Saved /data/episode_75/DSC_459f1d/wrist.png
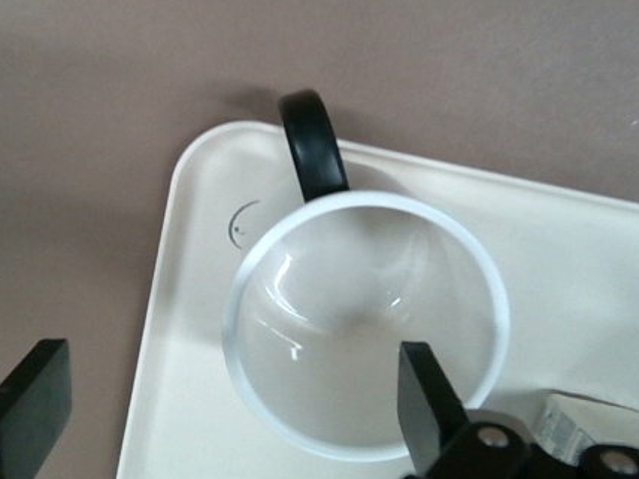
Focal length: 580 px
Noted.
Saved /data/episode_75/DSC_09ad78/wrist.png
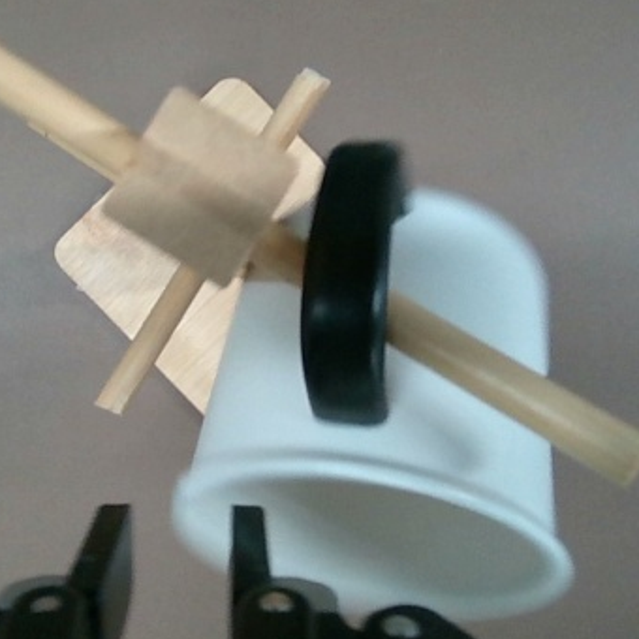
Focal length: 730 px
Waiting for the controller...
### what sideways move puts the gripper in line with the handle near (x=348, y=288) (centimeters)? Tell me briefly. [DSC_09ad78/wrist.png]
3.3 centimeters to the right, more or less.

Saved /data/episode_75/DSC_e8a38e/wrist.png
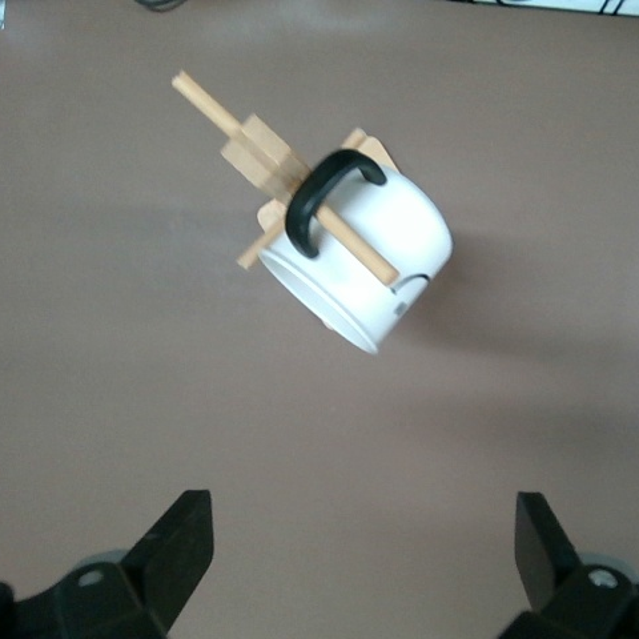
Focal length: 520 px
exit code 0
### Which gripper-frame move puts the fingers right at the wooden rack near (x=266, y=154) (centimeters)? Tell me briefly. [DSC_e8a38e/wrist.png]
The wooden rack near (x=266, y=154) is 5.2 centimeters to the left, 13.6 centimeters up and 9.2 centimeters forward.

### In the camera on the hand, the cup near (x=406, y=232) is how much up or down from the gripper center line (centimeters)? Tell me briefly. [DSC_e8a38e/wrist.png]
Offset is 10.4 centimeters up.

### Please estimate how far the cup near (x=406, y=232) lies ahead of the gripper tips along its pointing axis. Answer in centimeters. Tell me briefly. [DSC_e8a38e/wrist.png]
Close to 14.7 centimeters.

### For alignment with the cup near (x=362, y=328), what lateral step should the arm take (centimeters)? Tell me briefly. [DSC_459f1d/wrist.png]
Looks like 5.4 centimeters to the right.

